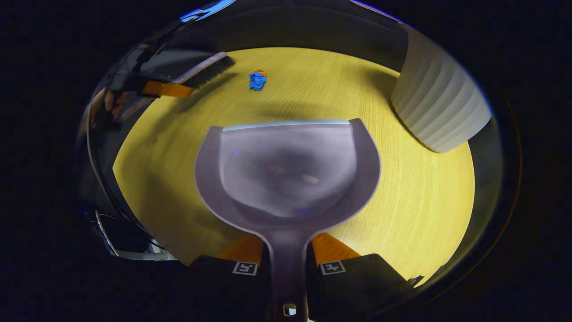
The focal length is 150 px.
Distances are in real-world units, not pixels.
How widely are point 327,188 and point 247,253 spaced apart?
0.368 feet

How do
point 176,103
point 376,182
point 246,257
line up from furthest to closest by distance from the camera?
1. point 176,103
2. point 376,182
3. point 246,257

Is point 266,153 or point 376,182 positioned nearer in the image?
point 376,182

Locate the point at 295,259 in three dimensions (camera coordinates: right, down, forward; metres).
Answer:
(0.007, 0.083, 0.087)

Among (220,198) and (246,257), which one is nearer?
(246,257)

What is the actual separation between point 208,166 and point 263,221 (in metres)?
0.093

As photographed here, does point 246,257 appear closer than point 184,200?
Yes

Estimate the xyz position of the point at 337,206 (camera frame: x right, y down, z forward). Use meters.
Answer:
(0.054, 0.051, 0.140)

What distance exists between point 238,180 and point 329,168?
0.108 meters

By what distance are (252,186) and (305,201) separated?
0.064 m

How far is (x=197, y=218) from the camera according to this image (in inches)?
6.21

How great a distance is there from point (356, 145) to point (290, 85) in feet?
0.579

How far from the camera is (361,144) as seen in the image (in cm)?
15.4

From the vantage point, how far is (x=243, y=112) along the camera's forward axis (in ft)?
0.702

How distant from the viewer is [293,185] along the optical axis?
15.8 centimetres

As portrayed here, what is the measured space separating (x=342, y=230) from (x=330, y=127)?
0.468 ft

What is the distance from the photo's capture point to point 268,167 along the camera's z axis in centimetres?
16.6

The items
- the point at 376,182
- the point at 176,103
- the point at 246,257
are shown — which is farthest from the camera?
the point at 176,103

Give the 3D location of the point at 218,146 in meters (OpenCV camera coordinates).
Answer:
(-0.088, -0.027, 0.168)

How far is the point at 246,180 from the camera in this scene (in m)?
0.161

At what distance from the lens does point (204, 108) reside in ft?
0.763

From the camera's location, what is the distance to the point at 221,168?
16.4cm

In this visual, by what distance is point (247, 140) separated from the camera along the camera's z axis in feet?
0.562
